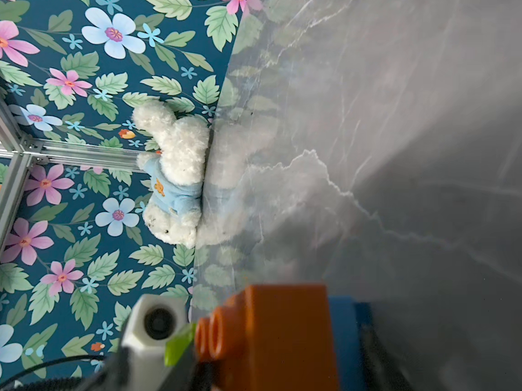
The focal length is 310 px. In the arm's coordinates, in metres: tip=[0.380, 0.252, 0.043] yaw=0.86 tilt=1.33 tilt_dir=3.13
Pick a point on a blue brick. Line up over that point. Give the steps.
Blue brick: at (351, 350)
Going straight down, the gripper lands at: (369, 337)
Gap right in the picture ≈ 0.017 m, ignoring height (the point only appears left of the landing spot because of the viewpoint)
Gap up in the picture ≈ 0.000 m
Picture right, in the arm's axes = (cos(yaw), sin(yaw)) = (cos(0.86), sin(0.86)) = (0.652, 0.758)
Picture up, in the arm's axes = (-sin(yaw), cos(yaw)) = (-0.758, 0.652)
Move = gap right × picture right + gap up × picture up = 0.017 × (0.652, 0.758) + 0.000 × (-0.758, 0.652) = (0.011, 0.013) m
Goal = tip + move = (0.380, 0.252) + (0.011, 0.013) = (0.391, 0.265) m
Distance to move = √(0.011² + 0.013²) = 0.017 m
Lined up before the move (within 0.02 m)? 0.017 < 0.02, so yes
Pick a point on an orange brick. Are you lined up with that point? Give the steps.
Orange brick: at (275, 365)
Going straight down, the gripper lands at: (369, 337)
Gap right in the picture ≈ 0.029 m, ignoring height (the point only appears left of the landing spot because of the viewpoint)
Gap up in the picture ≈ 0.000 m
Picture right, in the arm's axes = (cos(yaw), sin(yaw)) = (cos(0.86), sin(0.86)) = (0.652, 0.758)
Picture up, in the arm's axes = (-sin(yaw), cos(yaw)) = (-0.758, 0.652)
Move = gap right × picture right + gap up × picture up = 0.029 × (0.652, 0.758) + 0.000 × (-0.758, 0.652) = (0.019, 0.022) m
Goal = tip + move = (0.380, 0.252) + (0.019, 0.022) = (0.399, 0.274) m
Distance to move = √(0.019² + 0.022²) = 0.029 m
Lined up (within 0.02 m)? 0.029 ≥ 0.02, so no
